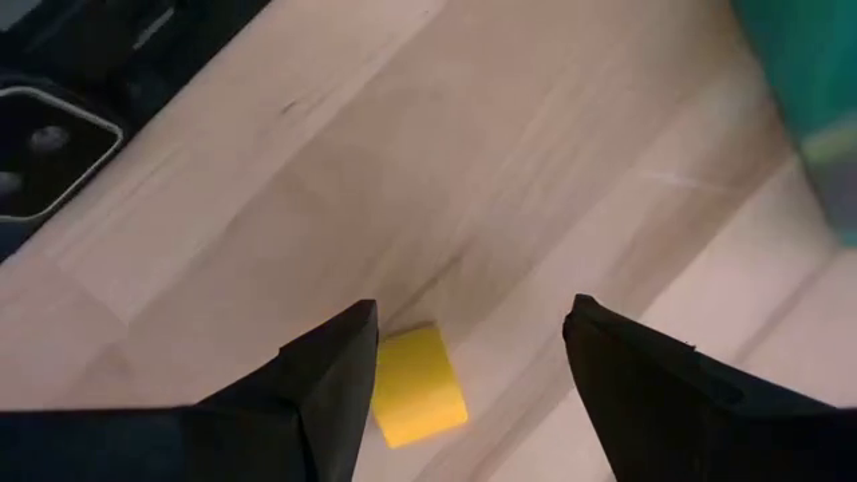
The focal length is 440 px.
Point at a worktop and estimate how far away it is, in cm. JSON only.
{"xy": [537, 174], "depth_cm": 17.4}
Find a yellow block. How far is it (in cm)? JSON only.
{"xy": [418, 383], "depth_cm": 15.4}
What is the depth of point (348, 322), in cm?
9.0
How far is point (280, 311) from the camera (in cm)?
16.4
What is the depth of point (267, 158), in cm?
16.2
